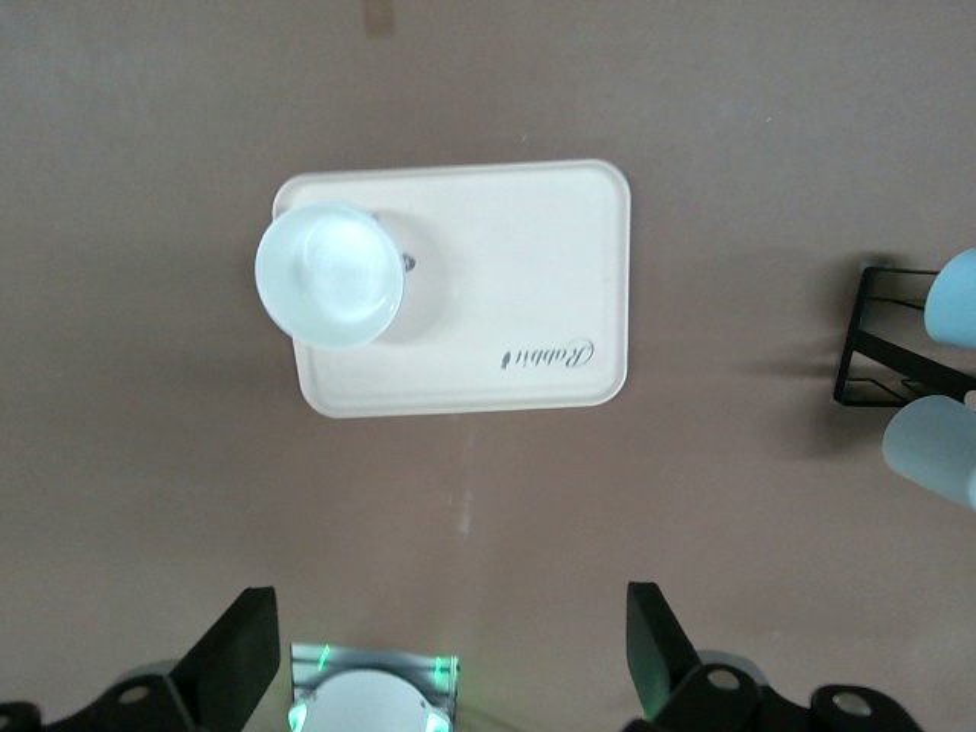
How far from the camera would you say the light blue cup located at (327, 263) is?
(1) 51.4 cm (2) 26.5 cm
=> (1)
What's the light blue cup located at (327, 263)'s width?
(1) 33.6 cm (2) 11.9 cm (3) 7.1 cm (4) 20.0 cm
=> (2)
